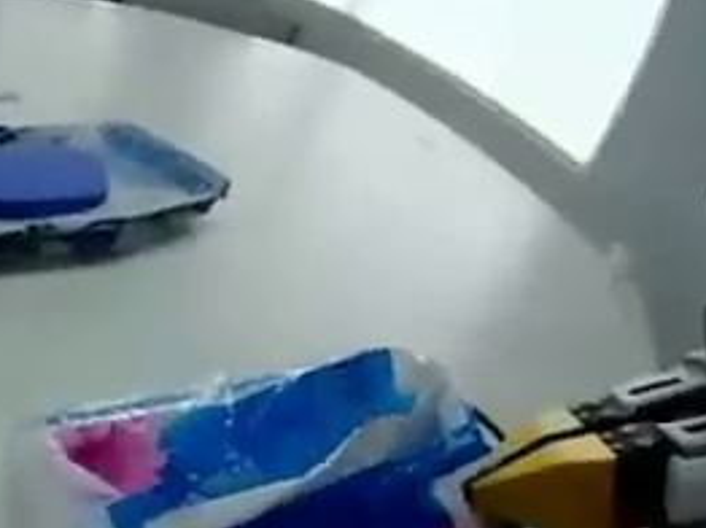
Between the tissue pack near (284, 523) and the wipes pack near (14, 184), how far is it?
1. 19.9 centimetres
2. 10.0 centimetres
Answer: 1.
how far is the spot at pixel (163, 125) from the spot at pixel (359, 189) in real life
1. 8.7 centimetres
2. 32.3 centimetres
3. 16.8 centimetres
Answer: 3.
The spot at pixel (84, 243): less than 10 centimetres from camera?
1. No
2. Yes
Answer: 1.
